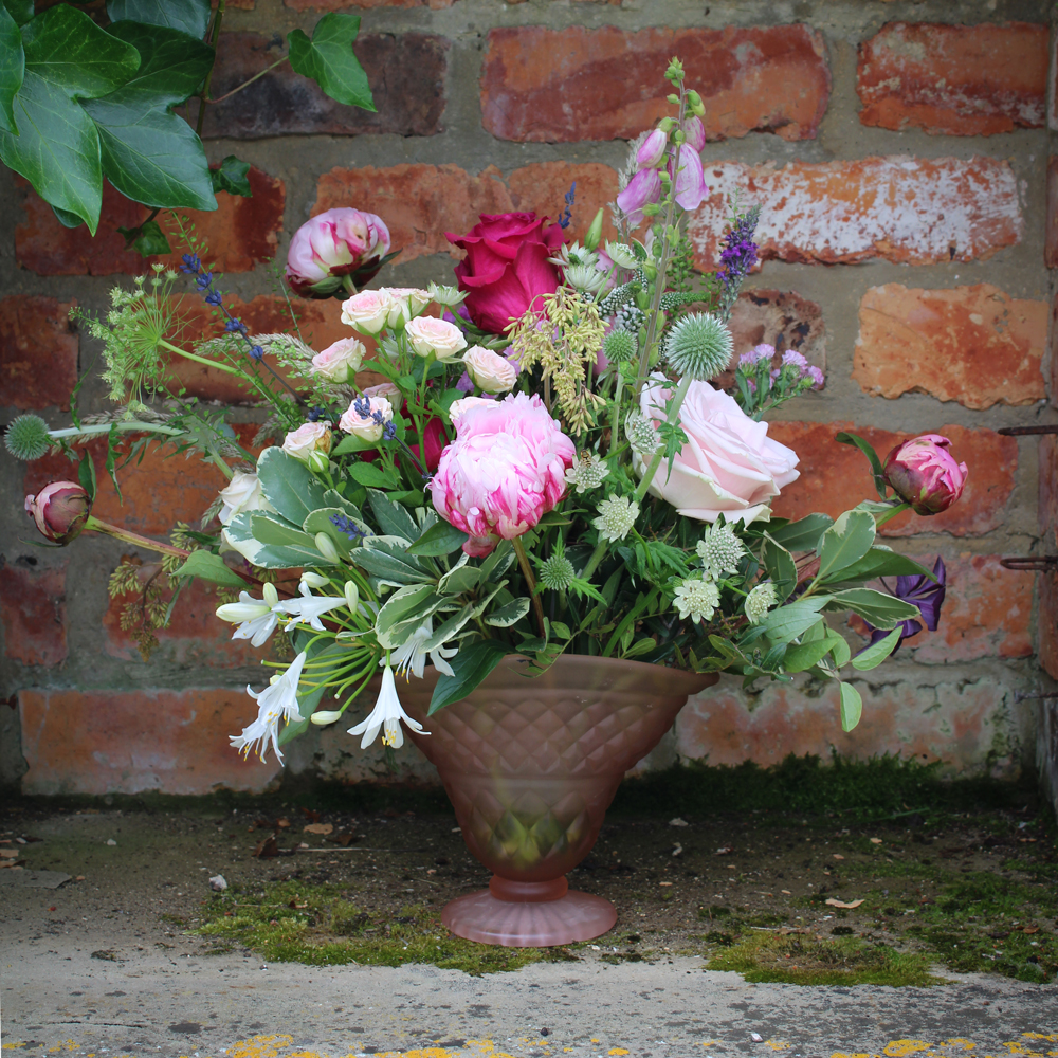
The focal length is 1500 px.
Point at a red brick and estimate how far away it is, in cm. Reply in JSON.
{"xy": [637, 85], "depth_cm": 98.7}
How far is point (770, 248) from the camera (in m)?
0.996
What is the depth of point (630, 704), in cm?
79.3
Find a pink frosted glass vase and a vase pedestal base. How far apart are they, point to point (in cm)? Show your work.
Pink frosted glass vase: pixel (542, 782), depth ≈ 80.3 cm
Vase pedestal base: pixel (528, 914), depth ≈ 82.2 cm
Offset in the image plane ≈ 7.6 cm
Depth offset = 82.2 - 80.3 = 1.9 cm
Total distance = sqrt(offset in the image plane^2 + depth offset^2) = sqrt(7.6^2 + 1.9^2) = 7.8 cm
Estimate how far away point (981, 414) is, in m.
0.994
